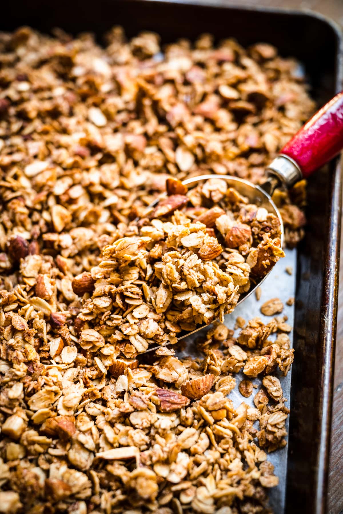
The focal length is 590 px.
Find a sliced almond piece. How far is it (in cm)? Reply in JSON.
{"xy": [119, 453], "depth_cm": 25.8}
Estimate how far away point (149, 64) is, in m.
0.384
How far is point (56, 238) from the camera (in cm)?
31.0
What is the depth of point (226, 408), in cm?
27.2
